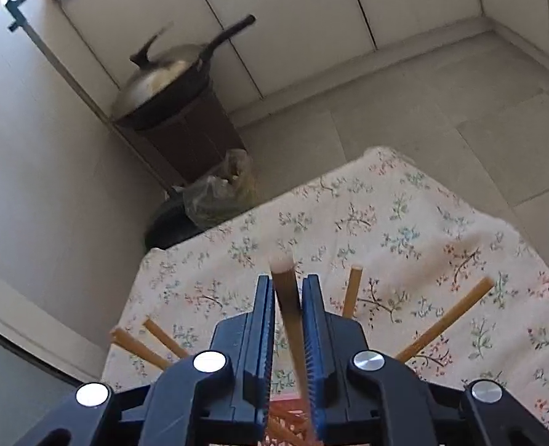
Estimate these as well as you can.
Of the surface at column 474, row 348 and the surface at column 302, row 158, the more remote from the camera is the surface at column 302, row 158.
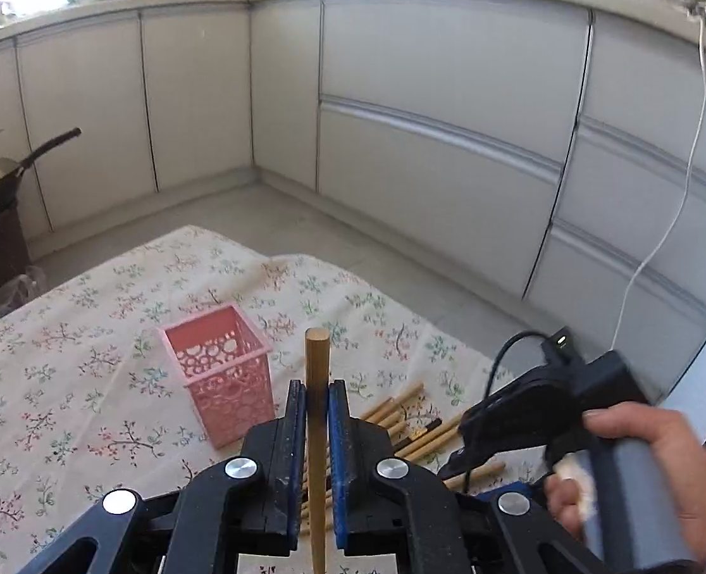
Of the surface at column 440, row 311 and the surface at column 253, row 337, the more remote from the camera is the surface at column 440, row 311.
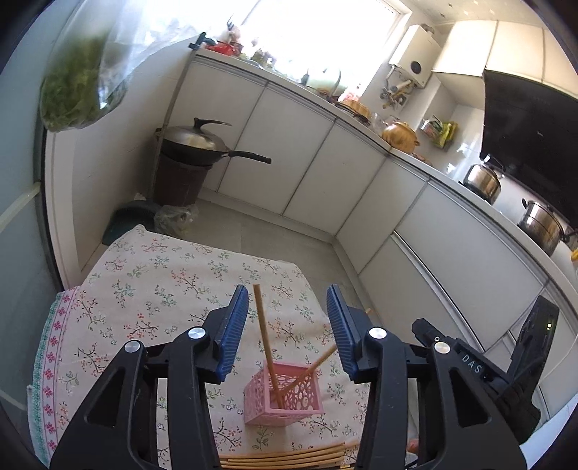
Of the pink perforated basket @ column 283, row 401 and the floral tablecloth @ column 144, row 289, the more remote from the camera is the floral tablecloth.
